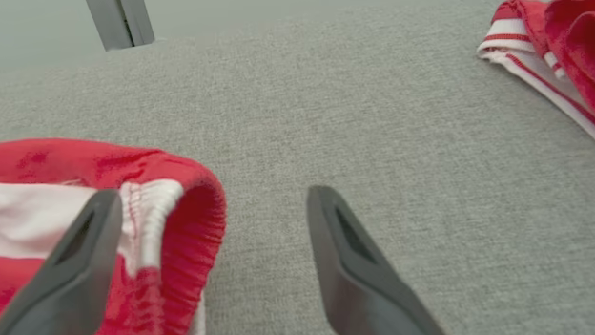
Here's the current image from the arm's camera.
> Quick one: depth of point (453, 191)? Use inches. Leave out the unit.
7.5
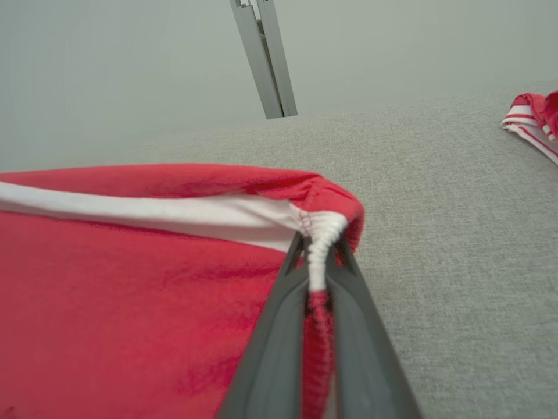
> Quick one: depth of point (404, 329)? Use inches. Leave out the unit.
5.0
